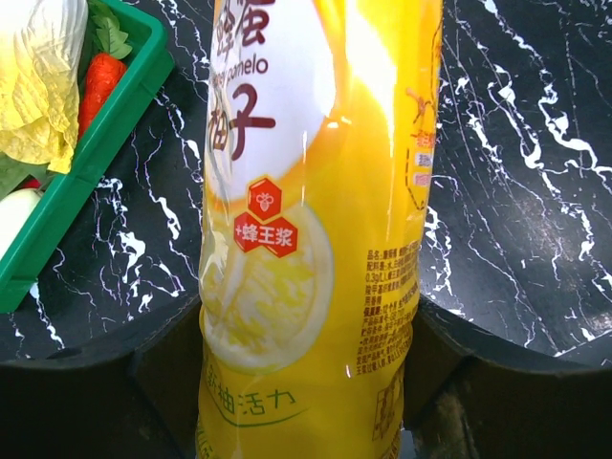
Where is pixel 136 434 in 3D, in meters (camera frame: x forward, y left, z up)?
(0.070, 0.033, -0.038)

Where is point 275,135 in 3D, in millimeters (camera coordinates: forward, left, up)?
(70, 6, 18)

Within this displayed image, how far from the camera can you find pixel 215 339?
8.4 cm

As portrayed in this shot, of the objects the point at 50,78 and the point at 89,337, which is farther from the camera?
the point at 89,337

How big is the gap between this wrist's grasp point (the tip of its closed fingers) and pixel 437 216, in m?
0.275

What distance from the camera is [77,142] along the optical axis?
1.231 feet

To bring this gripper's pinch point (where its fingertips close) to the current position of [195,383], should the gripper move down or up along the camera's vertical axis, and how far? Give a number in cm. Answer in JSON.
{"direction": "down", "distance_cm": 2.3}

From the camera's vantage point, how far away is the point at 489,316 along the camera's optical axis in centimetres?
36.6

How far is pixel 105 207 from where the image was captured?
16.85 inches

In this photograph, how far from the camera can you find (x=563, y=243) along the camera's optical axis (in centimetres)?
36.8

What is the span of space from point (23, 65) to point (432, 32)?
0.380 metres

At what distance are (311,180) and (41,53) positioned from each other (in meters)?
0.396

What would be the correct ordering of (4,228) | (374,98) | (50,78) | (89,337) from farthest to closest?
(89,337), (4,228), (50,78), (374,98)

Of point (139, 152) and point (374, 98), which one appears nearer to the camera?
point (374, 98)

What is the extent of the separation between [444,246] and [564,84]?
0.217 m

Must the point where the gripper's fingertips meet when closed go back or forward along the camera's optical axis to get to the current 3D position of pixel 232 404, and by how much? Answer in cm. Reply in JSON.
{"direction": "back", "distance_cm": 6.5}

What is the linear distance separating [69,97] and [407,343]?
40.0cm

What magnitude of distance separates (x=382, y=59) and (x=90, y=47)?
1.570ft

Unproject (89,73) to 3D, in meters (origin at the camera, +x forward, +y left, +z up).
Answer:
(0.404, 0.238, 0.175)

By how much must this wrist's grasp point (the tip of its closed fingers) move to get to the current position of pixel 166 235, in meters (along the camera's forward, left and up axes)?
(0.265, 0.155, 0.016)

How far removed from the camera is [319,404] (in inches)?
3.14

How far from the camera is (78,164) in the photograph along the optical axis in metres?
0.376

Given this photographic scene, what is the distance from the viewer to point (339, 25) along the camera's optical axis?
0.217 ft

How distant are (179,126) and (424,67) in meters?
0.407

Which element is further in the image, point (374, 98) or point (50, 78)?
point (50, 78)

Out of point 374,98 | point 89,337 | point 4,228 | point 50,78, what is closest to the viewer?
point 374,98

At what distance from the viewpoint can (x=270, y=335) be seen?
7.7 centimetres
